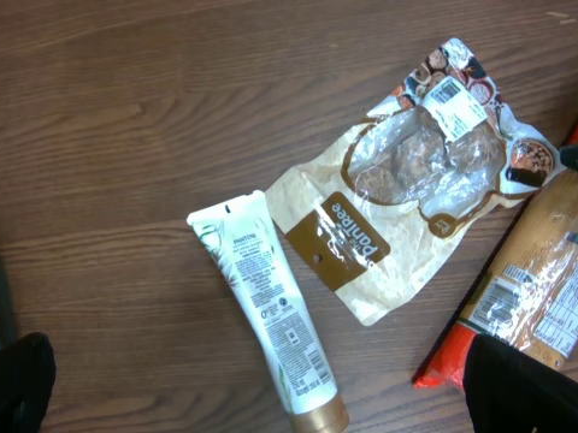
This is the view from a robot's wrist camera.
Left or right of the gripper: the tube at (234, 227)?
Left.
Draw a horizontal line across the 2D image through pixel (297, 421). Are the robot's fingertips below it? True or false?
False.
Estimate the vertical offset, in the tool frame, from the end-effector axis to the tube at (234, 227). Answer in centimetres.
8.7 centimetres down.
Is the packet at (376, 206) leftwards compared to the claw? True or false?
False.
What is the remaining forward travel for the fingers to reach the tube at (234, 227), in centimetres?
23.5 centimetres.
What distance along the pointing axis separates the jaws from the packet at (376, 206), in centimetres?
23.4 centimetres.
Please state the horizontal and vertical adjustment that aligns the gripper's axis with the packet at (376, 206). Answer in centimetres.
10.5 centimetres right; 6.6 centimetres down.
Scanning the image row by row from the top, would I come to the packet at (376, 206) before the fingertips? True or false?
True.
